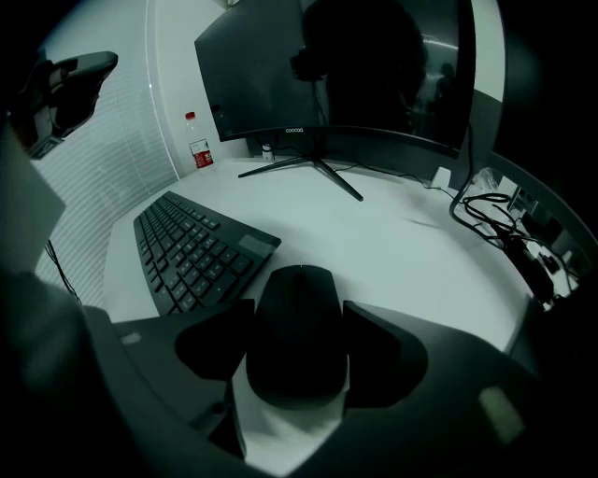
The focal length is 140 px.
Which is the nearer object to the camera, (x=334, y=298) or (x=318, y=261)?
(x=334, y=298)

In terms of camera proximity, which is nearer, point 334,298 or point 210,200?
point 334,298

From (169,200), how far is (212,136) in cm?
50.9

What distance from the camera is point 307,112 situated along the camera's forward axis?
22.0 centimetres

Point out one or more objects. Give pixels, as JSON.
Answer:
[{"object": "black mouse", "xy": [299, 322]}]

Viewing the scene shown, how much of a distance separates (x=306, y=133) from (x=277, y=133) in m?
0.08

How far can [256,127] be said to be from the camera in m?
0.30

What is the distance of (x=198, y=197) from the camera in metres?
0.30

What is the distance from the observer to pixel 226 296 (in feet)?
0.35

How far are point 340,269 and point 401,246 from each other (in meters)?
0.08

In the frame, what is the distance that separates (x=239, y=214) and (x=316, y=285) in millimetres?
174

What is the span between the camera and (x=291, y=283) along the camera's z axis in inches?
4.61

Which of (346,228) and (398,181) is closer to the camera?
(346,228)

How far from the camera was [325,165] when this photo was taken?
0.987ft

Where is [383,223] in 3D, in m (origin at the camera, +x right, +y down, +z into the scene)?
(0.117, -0.016, 0.180)

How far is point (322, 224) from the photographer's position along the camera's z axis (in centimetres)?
18.7

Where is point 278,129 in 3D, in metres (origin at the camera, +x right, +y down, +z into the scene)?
(-0.047, -0.239, 0.274)

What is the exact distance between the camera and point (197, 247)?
145mm
